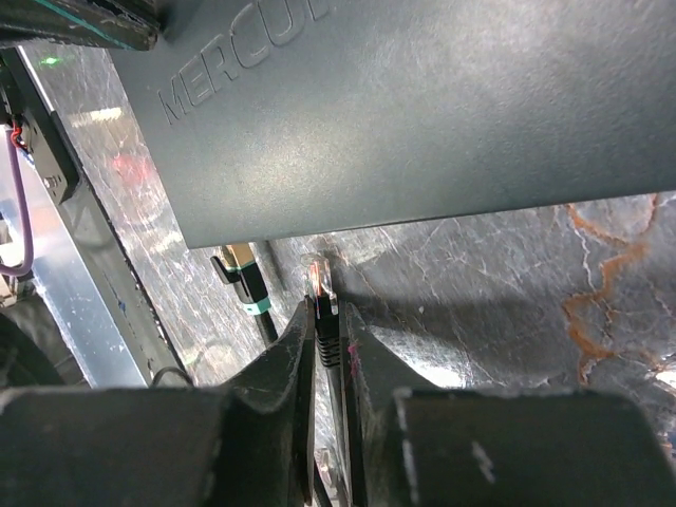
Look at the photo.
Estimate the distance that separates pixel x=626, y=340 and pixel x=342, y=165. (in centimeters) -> ~7.4 centimetres
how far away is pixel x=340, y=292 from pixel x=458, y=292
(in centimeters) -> ~4.9 centimetres
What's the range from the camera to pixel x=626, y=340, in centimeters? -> ~9.0 centimetres
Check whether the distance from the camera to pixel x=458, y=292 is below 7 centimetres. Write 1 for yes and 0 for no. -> 0
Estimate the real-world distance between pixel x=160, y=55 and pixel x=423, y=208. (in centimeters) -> ~10.1 centimetres
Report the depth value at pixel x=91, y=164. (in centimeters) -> ~29.1 centimetres
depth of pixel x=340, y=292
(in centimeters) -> ~15.2 centimetres
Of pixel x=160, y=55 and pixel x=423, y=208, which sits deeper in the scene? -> Pixel x=160, y=55
